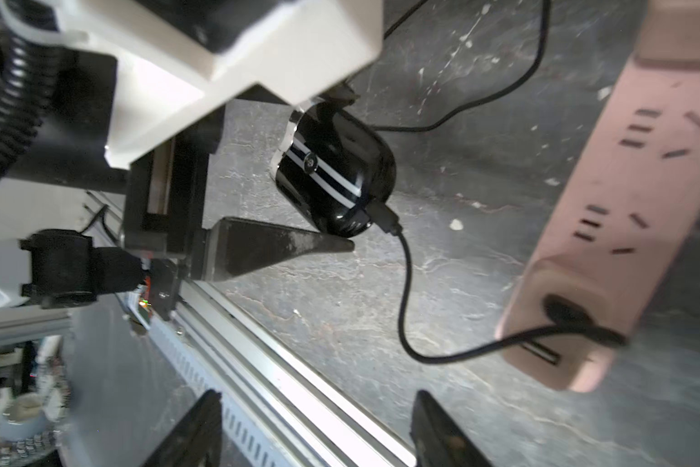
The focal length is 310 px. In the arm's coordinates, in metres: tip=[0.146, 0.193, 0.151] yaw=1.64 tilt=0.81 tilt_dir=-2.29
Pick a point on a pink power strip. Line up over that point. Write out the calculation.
Pink power strip: at (670, 134)
Going straight down, the gripper lands at: (445, 321)
Gap right in the picture: about 0.103 m
Gap up in the picture: about 0.091 m
Picture right, in the arm's axes = (cos(yaw), sin(yaw)) = (cos(1.64), sin(1.64)) = (-0.069, 0.998)
Picture up, in the arm's axes = (-sin(yaw), cos(yaw)) = (-0.998, -0.069)
Move = gap right * picture right + gap up * picture up = 0.103 * (-0.069, 0.998) + 0.091 * (-0.998, -0.069) = (-0.098, 0.097) m
Goal = tip + move = (0.146, 0.193) + (-0.098, 0.097) = (0.048, 0.290) m
Distance to move = sqrt((-0.098)^2 + 0.097^2) = 0.138 m
Lined up before the move (within 0.02 m)? 0.138 >= 0.02, so no
